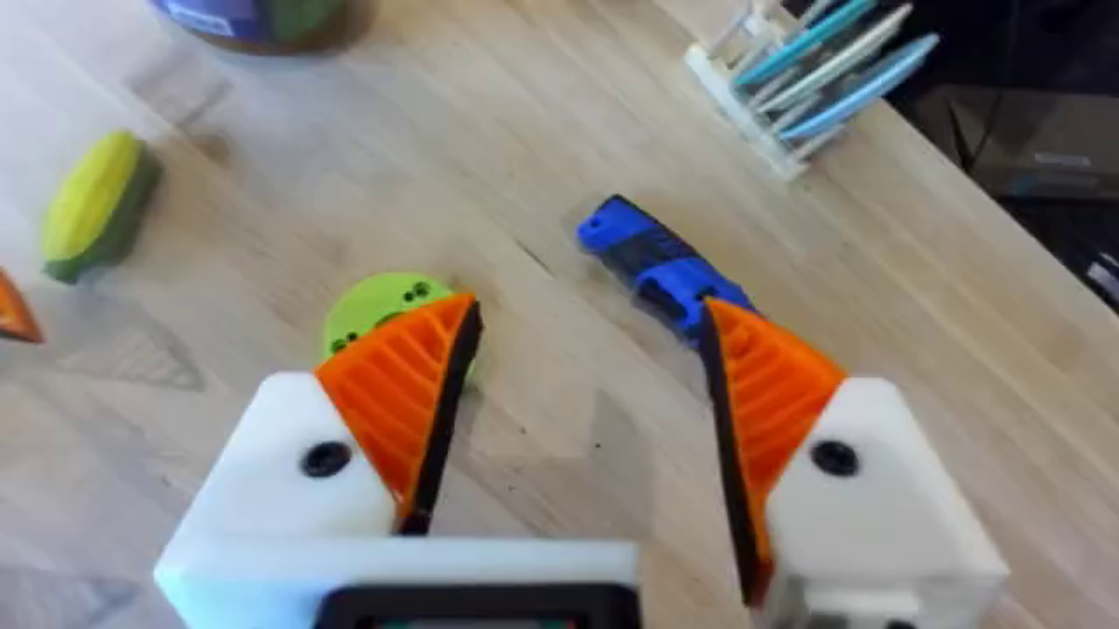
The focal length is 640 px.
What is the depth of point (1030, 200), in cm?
175.3
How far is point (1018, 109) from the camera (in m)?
1.701
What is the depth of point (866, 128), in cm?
52.7
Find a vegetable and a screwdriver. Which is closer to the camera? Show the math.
Vegetable: at (91, 207), depth ≈ 34.0 cm
Screwdriver: at (651, 262), depth ≈ 40.9 cm
Comparison: 34.0 < 40.9
Answer: vegetable
